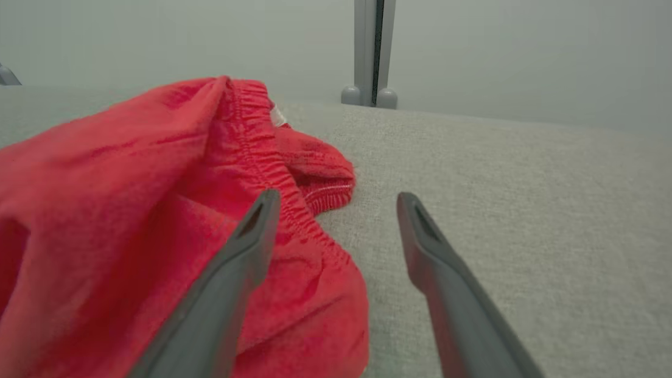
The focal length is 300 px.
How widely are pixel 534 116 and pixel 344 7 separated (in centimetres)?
37.6

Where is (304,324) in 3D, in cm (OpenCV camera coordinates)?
(-1.1, 4.6, 10.3)

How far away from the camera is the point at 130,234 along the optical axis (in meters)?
0.08

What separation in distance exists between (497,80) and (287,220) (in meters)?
0.51

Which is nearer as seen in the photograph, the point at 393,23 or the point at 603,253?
the point at 603,253

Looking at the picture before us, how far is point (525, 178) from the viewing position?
0.668ft

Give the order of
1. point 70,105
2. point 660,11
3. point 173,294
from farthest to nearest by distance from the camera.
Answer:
1. point 660,11
2. point 70,105
3. point 173,294

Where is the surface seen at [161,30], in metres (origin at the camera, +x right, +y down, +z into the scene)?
(-0.341, -0.310, 0.570)

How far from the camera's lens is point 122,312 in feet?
0.30

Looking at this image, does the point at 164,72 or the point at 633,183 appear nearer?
the point at 633,183

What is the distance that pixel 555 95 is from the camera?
0.48m

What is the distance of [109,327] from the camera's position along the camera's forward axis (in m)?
0.09

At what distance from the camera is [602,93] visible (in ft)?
1.49

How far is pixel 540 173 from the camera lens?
0.685 ft

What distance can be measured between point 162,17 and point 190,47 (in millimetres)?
68

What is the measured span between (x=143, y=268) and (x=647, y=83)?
66.5 centimetres

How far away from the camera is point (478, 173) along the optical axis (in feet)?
0.69

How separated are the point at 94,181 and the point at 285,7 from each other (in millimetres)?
511

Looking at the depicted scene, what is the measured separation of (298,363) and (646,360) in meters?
0.15

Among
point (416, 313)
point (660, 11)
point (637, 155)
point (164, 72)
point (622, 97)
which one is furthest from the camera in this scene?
point (164, 72)

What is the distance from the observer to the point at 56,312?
0.249 feet

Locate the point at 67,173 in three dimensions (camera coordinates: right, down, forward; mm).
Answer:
(-67, -4, 74)
